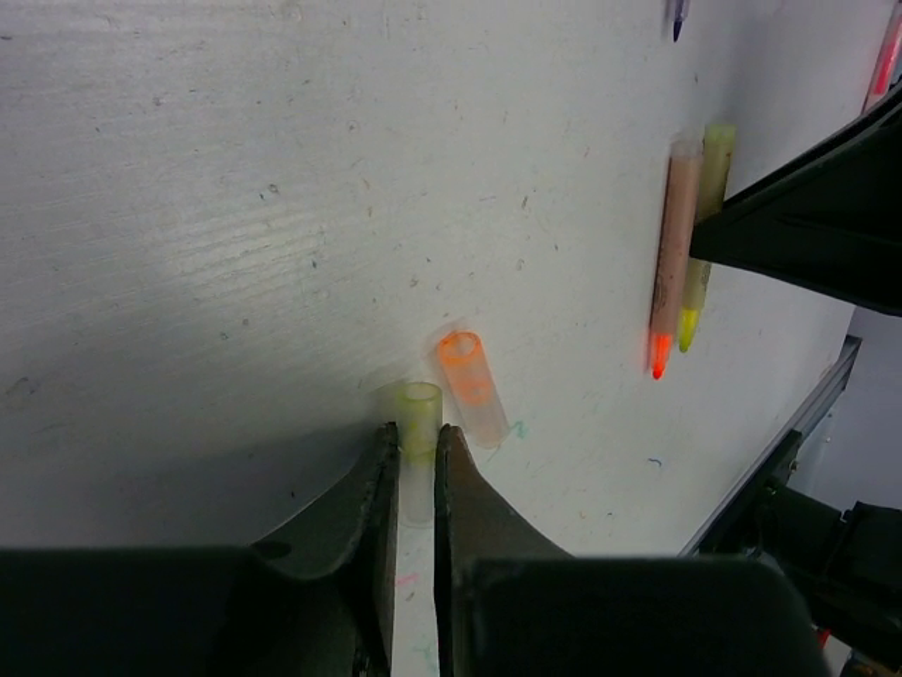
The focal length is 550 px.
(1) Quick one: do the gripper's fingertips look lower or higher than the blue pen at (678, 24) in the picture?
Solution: lower
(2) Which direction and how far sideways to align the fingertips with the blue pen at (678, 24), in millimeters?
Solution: 80 mm to the right
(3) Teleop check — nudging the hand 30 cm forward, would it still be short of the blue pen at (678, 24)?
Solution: no
